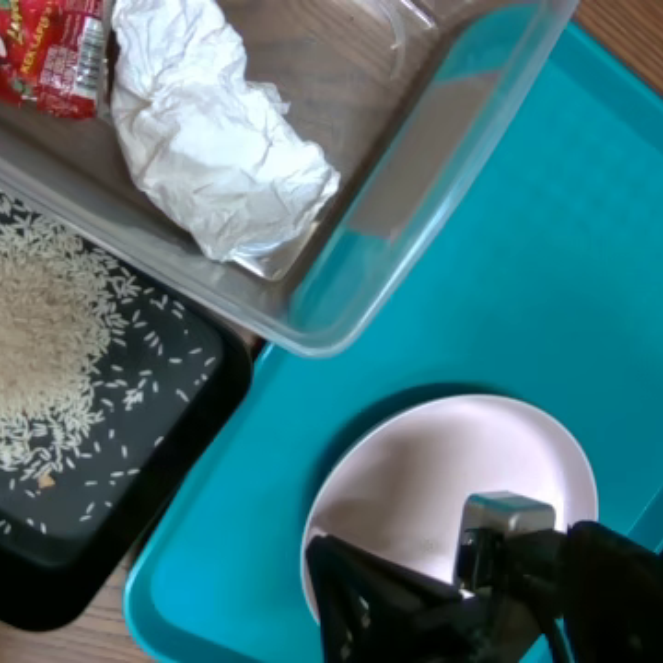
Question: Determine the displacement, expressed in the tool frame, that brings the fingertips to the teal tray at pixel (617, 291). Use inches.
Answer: right: 8.1 in, down: 2.5 in and forward: 10.3 in

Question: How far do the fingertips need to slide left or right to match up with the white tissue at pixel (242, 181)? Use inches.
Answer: left: 0.6 in

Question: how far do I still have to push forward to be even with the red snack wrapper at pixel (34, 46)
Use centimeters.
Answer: about 21.5 cm

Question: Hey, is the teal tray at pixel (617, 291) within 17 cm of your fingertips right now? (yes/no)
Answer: no

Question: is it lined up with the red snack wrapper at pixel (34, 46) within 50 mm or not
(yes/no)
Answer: no

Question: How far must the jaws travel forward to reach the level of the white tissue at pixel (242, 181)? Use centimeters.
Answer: about 19.0 cm

